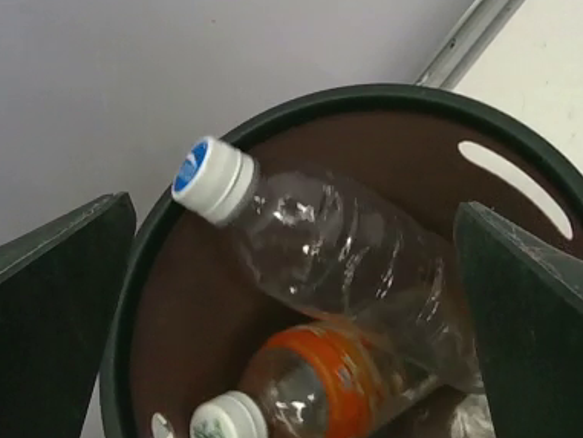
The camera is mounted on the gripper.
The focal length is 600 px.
1. How far does the hand have to reach forward to get level with the round dark-brown bin at (345, 95)?
3.9 in
2. Which way, and how far, should the hand shift sideways to be centered on the round dark-brown bin at (345, 95)?
right by 0.7 in
3. Tell me the sideways offset of the squat orange bottle at (315, 389) relative to the end effector.
right by 0.3 in
